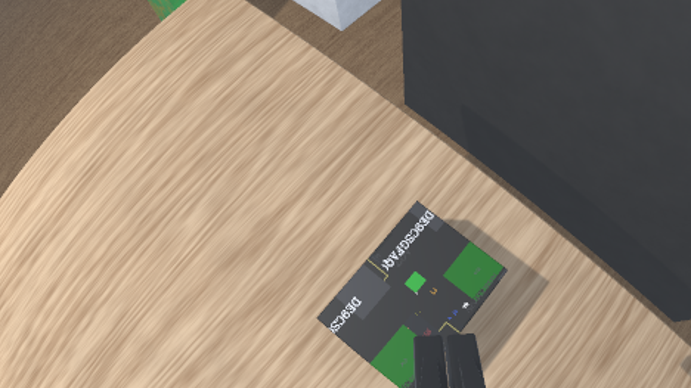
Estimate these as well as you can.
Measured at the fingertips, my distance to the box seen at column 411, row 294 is 16cm.
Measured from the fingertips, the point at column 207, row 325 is 26cm away.
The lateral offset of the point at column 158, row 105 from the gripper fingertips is 25cm to the left.
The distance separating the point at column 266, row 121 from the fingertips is 30cm.
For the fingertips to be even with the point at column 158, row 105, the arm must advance 30cm.
